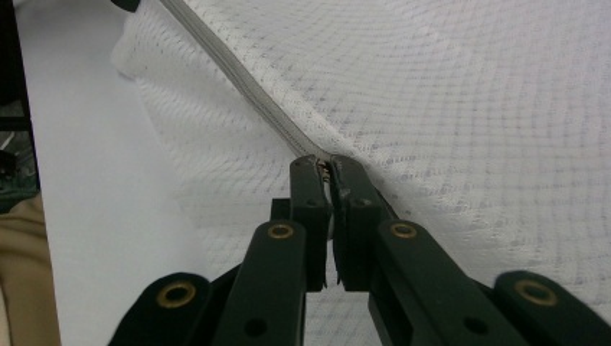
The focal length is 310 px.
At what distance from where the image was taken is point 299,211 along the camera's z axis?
0.079 meters

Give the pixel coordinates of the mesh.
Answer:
(448, 108)

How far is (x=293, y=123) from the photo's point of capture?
4.79 inches

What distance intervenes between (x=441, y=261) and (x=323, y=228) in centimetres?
2.9

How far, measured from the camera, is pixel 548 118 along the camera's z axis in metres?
0.132

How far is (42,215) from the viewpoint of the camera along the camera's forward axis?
270 mm

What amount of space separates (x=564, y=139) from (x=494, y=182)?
33 millimetres

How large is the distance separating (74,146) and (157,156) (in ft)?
0.241

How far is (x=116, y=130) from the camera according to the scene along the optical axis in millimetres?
205

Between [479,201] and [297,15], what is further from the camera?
[297,15]

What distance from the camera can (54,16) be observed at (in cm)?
29.1

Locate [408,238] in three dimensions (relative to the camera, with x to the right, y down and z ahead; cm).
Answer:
(2.3, 1.4, 6.9)

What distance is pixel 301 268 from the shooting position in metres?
0.060

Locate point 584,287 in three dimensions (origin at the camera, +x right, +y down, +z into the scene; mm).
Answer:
(92, 38, 102)

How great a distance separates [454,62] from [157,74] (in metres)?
0.175

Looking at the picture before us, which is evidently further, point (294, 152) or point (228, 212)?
point (228, 212)

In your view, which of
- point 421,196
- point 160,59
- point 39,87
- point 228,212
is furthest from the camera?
point 39,87

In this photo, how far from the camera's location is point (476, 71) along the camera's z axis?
150 mm
